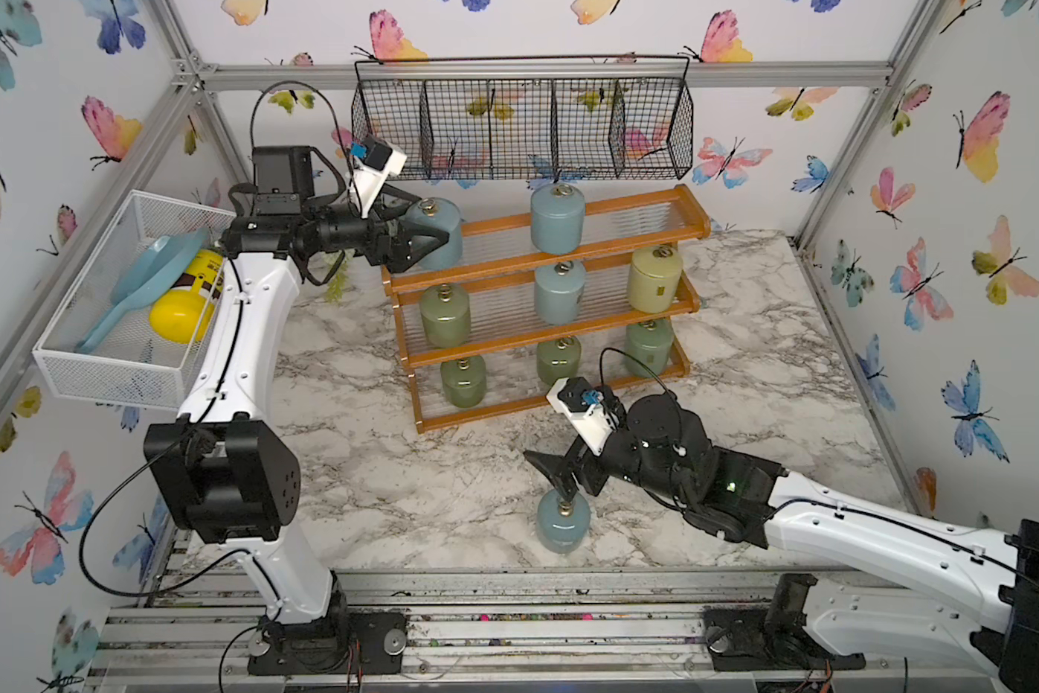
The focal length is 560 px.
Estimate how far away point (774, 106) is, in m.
1.02
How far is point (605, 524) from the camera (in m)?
0.86
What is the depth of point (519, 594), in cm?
81.6
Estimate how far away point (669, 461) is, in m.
0.57
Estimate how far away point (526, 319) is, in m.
0.93
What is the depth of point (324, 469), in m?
0.91
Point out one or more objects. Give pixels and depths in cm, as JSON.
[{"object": "yellow-green canister", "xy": [654, 278], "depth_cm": 87.1}, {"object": "aluminium base rail", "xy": [570, 626], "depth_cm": 78.0}]
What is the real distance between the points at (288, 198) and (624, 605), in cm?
70.1
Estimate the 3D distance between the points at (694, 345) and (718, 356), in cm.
4.9
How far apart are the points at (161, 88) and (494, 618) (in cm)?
96.4
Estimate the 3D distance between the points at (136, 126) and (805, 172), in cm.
119.6
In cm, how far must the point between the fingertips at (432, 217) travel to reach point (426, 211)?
1.1
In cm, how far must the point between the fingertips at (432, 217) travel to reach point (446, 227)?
2.6
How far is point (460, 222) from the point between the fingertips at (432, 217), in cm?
3.8
